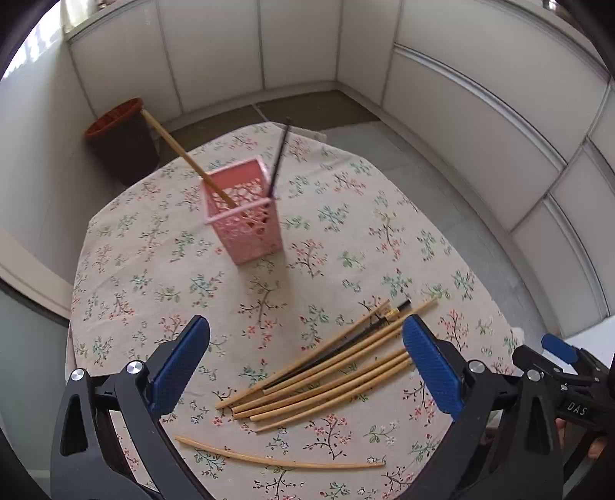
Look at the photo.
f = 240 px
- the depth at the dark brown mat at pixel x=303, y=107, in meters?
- 1.006 m
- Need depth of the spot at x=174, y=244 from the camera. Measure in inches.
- 12.3 in
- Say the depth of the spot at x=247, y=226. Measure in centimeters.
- 24.5 cm
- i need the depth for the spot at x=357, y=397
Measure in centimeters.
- 22.2 cm
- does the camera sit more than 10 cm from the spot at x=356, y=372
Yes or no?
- yes
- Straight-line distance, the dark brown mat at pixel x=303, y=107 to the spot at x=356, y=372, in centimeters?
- 114.5 cm
